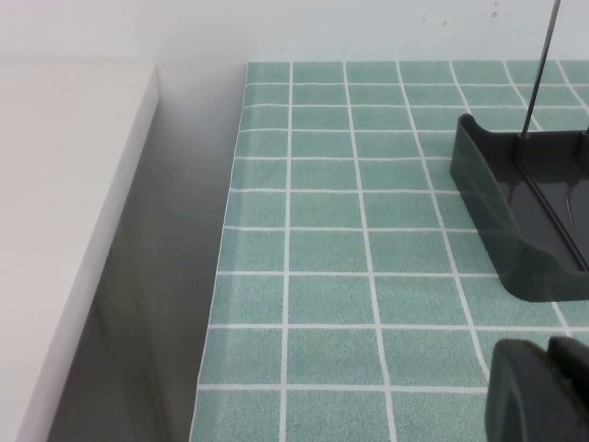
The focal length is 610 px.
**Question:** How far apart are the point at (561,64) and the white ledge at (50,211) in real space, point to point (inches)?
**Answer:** 19.3

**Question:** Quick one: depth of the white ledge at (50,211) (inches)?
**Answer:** 16.3

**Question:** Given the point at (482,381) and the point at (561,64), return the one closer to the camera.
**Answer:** point at (482,381)

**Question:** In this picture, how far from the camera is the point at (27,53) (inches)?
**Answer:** 23.5

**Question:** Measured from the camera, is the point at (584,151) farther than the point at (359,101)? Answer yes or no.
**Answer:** no

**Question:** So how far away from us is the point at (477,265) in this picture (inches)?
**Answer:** 14.8

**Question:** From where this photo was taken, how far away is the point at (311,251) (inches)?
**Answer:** 15.1

